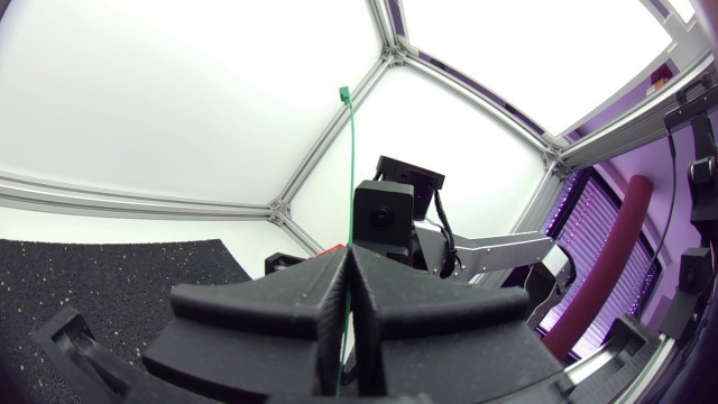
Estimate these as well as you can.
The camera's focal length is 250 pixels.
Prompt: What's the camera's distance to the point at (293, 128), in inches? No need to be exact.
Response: Estimated at 30 in.

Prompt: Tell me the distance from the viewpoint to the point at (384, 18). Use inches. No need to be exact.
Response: Around 26 in.

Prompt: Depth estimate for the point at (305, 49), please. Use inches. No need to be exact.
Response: I'd estimate 23 in.

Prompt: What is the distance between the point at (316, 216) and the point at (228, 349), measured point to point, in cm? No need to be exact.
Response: Straight line: 86 cm.

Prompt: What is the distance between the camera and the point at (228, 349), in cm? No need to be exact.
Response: The point at (228, 349) sits about 4 cm away.

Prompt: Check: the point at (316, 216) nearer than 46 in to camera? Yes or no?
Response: yes

